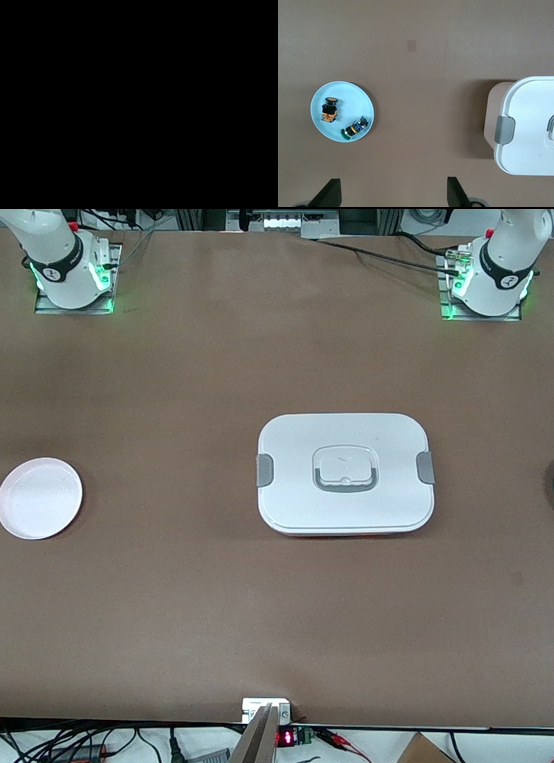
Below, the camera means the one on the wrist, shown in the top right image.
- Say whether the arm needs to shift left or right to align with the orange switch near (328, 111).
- left
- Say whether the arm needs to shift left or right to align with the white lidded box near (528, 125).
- right
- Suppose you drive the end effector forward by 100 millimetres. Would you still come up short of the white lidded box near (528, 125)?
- yes
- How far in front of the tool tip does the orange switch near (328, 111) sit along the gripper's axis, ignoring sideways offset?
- approximately 13.8 inches
